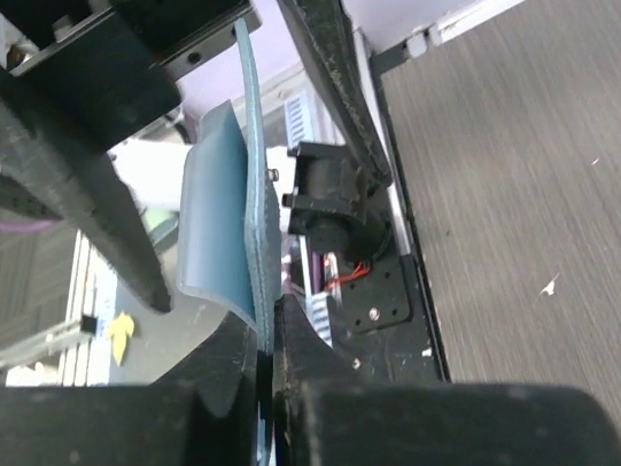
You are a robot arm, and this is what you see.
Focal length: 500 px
the surface at (444, 313) depth from viewpoint:
472 millimetres
camera depth of the surface at (142, 309):
698 millimetres
estimated depth of the surface at (436, 150):
544 millimetres
measured distance the surface at (515, 168) to the surface at (444, 313):
156 millimetres
